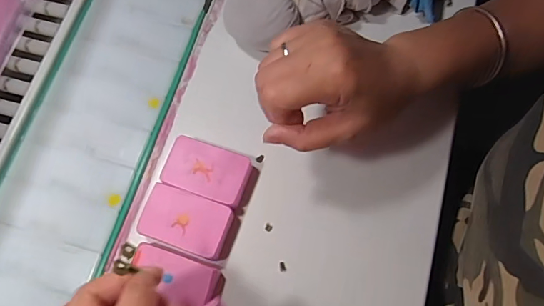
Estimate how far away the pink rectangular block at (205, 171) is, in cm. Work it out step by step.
Edge pixels: (168, 156), (246, 184)
Physical size ≈ 7.3 cm
Size in the image = √((246 - 168)² + (184 - 156)²) = 83 px
Focal length ≈ 420 px
Depth = focal length · physical size / size in the image = 420 · 7.3 / 83 = 36.9 cm
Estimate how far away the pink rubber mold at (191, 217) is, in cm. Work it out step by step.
Edge pixels: (144, 206), (227, 236)
Physical size ≈ 7.4 cm
Size in the image = √((227 - 144)² + (236 - 206)²) = 88 px
Depth = focal length · physical size / size in the image = 420 · 7.4 / 88 = 35.3 cm
